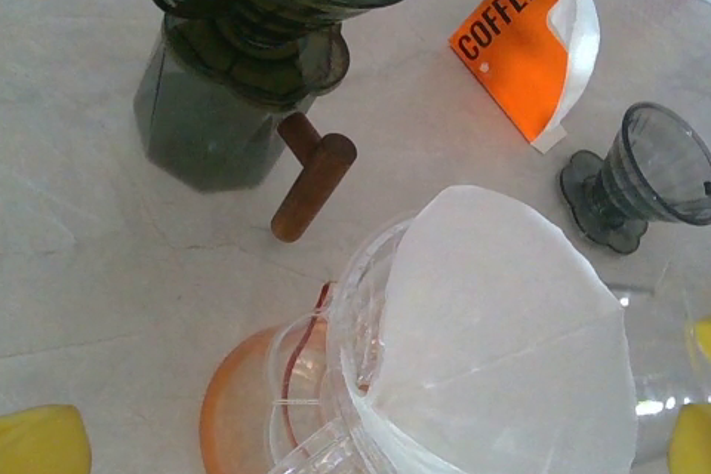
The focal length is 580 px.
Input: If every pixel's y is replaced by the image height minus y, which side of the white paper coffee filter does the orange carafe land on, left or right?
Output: left
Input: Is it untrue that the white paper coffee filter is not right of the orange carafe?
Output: yes
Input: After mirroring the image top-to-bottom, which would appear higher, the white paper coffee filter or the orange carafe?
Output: the orange carafe
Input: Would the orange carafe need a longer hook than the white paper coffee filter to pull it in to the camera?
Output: yes
